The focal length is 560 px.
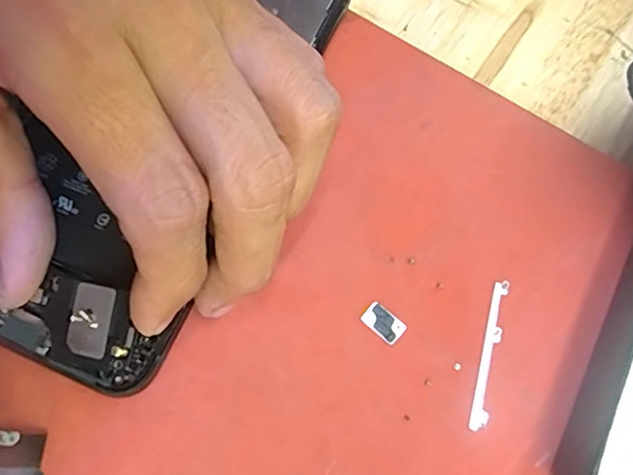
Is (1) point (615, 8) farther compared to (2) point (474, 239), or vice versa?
(1) point (615, 8)

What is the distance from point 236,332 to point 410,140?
8.3 cm

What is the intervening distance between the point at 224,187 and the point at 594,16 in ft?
0.551

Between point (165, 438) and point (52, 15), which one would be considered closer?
point (52, 15)

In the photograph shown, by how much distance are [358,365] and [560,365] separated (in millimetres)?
56

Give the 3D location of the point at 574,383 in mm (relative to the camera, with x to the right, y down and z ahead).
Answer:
(70, 40, 153)

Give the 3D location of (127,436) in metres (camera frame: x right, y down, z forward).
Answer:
(-0.051, 0.053, 0.149)

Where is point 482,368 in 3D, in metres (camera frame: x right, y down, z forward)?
(0.046, 0.037, 0.157)

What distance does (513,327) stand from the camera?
0.527 feet

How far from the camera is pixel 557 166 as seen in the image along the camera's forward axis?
0.589 ft

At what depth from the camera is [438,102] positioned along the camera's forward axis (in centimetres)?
18.6

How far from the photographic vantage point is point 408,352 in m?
0.158

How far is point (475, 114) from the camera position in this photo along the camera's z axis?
7.31 inches

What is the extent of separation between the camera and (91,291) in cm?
14.9

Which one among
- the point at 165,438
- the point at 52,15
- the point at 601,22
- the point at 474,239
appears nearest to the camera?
the point at 52,15

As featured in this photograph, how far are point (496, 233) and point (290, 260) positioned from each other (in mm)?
64

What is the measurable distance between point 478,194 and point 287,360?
7.9 cm

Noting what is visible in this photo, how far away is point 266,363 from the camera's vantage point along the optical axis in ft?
0.510

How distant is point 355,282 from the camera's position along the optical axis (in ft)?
0.540

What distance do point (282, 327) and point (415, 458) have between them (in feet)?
0.162

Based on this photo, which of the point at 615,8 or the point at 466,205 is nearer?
the point at 466,205

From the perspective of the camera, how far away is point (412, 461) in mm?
148

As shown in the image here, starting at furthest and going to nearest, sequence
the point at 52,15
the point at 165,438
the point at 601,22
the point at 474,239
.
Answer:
1. the point at 601,22
2. the point at 474,239
3. the point at 165,438
4. the point at 52,15
